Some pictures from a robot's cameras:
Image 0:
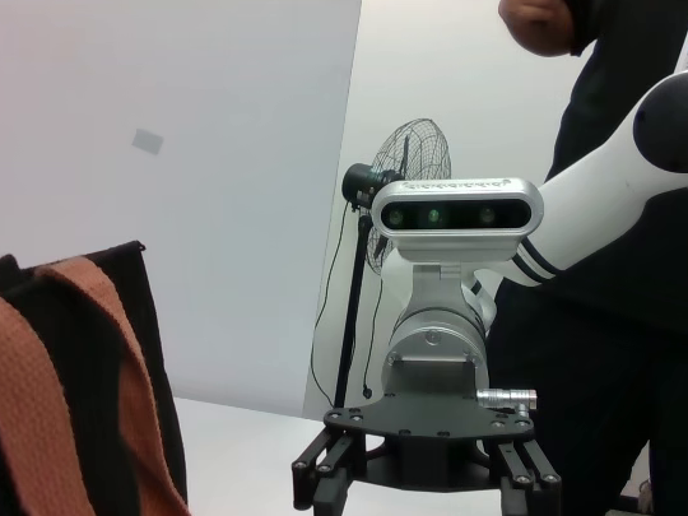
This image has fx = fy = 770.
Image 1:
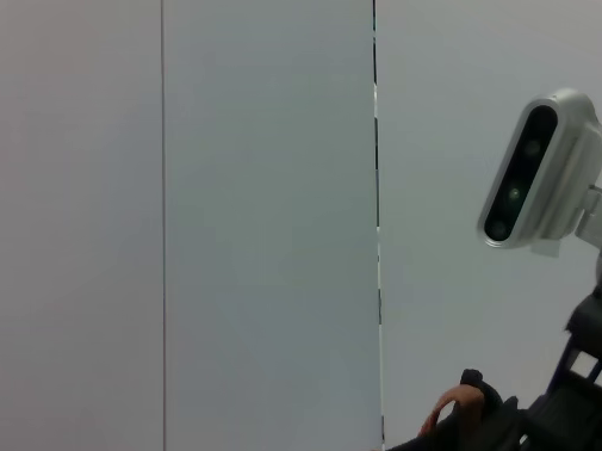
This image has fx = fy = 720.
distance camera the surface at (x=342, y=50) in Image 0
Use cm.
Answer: 80.6
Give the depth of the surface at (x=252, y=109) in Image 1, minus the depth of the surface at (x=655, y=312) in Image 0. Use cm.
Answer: -11.8
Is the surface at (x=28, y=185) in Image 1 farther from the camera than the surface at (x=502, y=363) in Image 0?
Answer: no
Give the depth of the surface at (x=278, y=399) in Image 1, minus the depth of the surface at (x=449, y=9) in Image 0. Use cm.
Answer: -130.5
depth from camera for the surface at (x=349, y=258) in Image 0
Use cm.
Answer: 208.6
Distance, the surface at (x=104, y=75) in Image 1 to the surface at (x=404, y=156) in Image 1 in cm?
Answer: 42.9
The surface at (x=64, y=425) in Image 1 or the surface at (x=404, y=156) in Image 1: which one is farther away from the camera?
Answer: surface at (x=404, y=156) in Image 1
